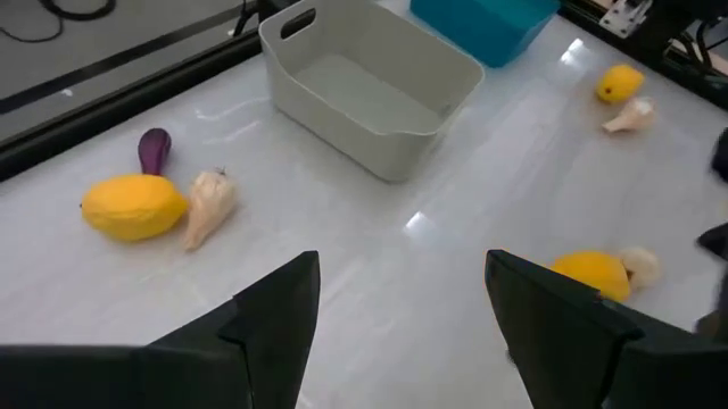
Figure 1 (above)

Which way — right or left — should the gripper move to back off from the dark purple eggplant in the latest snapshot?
Right.
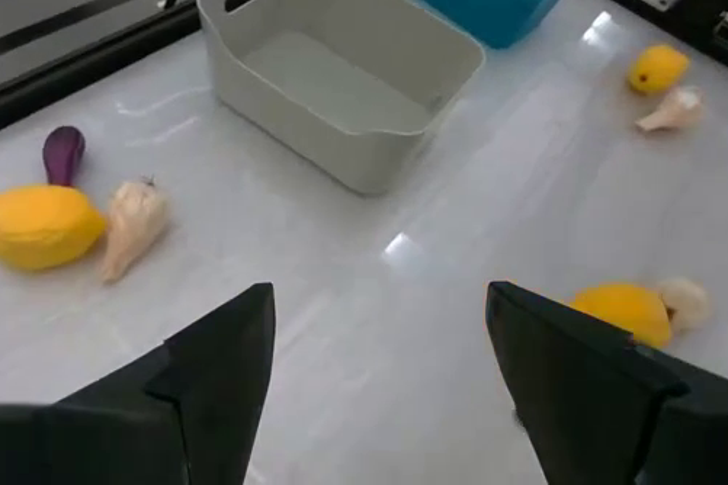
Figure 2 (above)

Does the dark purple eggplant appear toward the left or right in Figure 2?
Left.
